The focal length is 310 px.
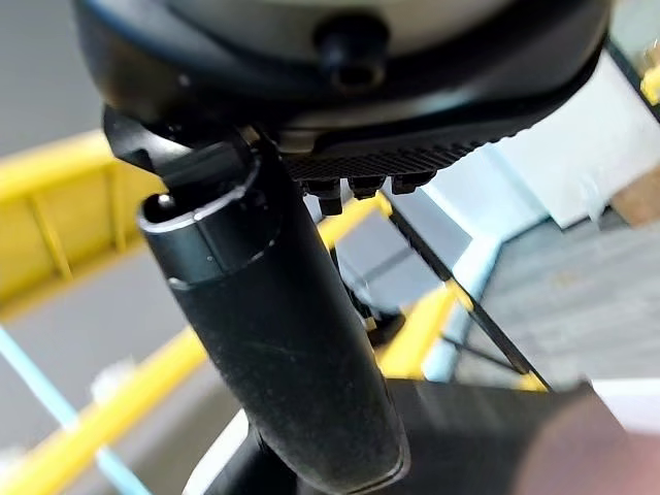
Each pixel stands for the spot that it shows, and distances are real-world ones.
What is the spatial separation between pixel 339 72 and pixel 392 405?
0.308 feet

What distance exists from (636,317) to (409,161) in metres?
1.53

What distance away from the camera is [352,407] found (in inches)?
3.37

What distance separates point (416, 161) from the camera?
0.248ft

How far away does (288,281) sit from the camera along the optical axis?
0.07 m

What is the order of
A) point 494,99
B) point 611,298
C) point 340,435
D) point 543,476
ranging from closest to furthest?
point 494,99 < point 340,435 < point 543,476 < point 611,298

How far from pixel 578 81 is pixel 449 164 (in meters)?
0.03

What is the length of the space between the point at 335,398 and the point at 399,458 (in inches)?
1.60

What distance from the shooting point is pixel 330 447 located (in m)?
0.09

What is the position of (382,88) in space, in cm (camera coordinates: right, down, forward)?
(0.9, -2.8, 5.2)

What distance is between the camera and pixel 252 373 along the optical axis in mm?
73

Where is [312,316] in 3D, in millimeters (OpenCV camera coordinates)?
(-4, 14, 72)

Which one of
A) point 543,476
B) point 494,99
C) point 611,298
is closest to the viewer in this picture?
point 494,99

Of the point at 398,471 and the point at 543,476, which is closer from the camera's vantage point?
the point at 398,471

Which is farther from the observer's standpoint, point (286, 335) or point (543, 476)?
point (543, 476)

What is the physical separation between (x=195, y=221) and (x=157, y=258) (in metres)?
0.01

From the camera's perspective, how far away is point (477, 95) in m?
0.06

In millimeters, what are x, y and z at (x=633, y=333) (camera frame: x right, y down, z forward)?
(1056, 270, 1079)

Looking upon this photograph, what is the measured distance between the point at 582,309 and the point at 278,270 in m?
1.72

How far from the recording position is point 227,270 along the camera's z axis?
0.204 ft

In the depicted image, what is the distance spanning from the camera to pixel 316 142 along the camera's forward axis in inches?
2.46

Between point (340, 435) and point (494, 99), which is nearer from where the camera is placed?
point (494, 99)

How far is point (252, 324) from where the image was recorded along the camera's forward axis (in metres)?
0.07
